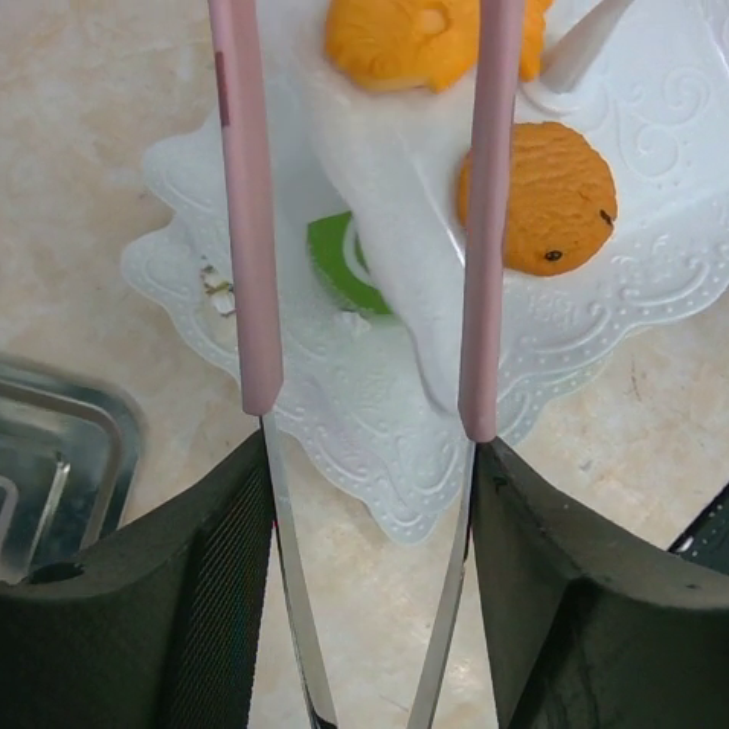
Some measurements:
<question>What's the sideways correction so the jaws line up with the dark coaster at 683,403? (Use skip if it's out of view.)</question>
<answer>skip</answer>
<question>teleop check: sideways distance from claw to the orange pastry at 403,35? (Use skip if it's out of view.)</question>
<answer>right by 0.7 cm</answer>
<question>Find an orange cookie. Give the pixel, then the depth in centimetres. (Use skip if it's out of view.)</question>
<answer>548,195, 17.0 cm</answer>
